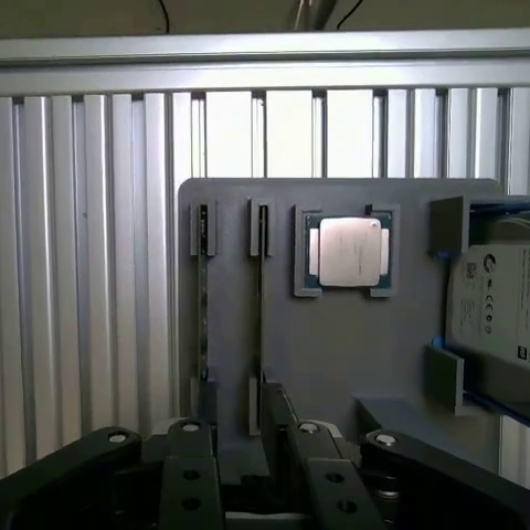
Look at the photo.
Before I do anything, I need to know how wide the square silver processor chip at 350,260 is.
4.3 cm

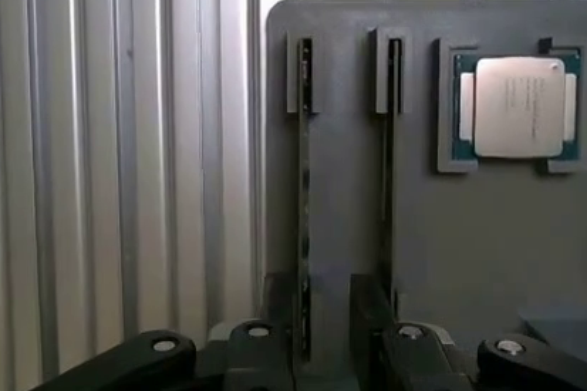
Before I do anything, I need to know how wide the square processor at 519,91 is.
3.9 cm

